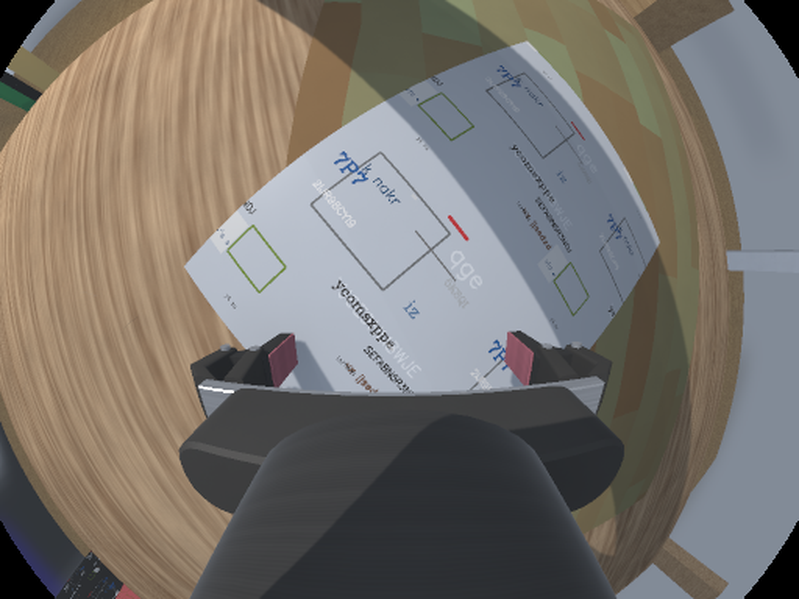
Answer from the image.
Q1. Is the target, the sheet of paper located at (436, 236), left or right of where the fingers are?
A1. right

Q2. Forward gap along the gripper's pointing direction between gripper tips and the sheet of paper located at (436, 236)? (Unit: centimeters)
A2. 2.3 centimeters

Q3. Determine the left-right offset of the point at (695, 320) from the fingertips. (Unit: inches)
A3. 13.5 inches to the right

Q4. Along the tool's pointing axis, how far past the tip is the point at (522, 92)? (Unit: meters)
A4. 0.047 meters

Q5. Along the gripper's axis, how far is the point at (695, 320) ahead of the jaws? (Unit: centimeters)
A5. 6.6 centimeters

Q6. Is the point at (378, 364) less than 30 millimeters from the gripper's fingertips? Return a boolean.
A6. true

